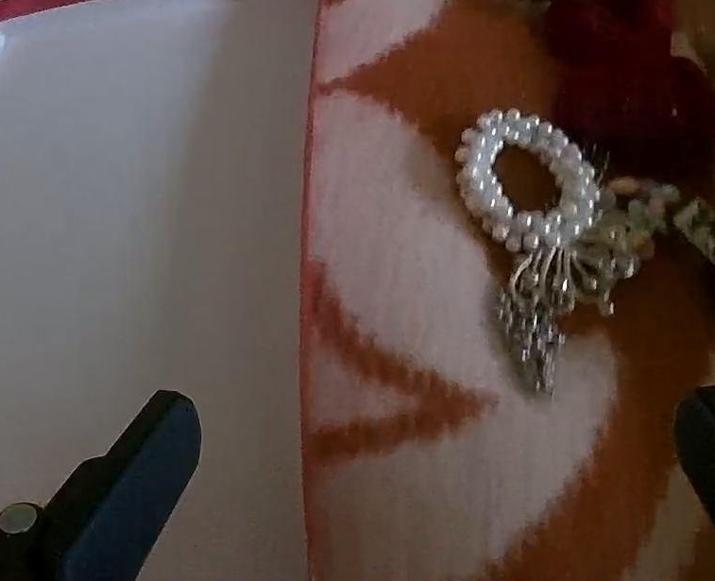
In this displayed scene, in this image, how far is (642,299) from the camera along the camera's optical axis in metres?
0.20

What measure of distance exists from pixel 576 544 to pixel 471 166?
5.42 inches

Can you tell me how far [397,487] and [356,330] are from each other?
0.176 ft

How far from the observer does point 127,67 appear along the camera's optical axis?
0.26 m

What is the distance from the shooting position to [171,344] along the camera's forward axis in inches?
7.56

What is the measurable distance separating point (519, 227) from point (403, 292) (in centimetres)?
4.8

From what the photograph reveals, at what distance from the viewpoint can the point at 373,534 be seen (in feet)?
0.54

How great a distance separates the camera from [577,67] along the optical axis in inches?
9.74

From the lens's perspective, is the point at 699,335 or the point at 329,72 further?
the point at 329,72

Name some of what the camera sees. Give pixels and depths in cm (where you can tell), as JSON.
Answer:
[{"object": "pearl ring", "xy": [526, 179]}, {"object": "flat red box", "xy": [77, 242], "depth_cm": 21.5}]

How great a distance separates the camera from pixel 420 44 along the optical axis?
0.839ft

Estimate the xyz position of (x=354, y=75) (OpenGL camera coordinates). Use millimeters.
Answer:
(-3, 94, -247)

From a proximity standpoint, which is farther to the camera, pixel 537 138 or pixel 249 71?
pixel 249 71

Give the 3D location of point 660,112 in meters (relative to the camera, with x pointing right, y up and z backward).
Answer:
(0.127, 0.074, -0.216)

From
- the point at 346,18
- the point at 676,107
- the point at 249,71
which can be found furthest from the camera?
the point at 346,18

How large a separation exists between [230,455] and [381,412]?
0.05 meters

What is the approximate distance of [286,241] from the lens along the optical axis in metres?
0.20

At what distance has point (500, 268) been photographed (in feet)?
0.68
